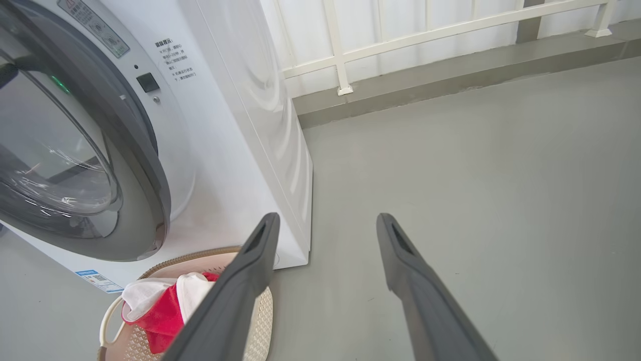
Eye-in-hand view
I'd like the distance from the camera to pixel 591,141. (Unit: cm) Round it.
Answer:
Its depth is about 64 centimetres.
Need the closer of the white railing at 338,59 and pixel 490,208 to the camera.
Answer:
Pixel 490,208 sits closer.
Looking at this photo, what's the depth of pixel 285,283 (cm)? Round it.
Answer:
Close to 57 centimetres.
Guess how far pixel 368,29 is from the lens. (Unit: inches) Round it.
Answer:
42 inches or so.
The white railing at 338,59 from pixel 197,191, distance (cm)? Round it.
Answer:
About 96 centimetres apart.
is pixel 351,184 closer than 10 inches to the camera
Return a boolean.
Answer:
false
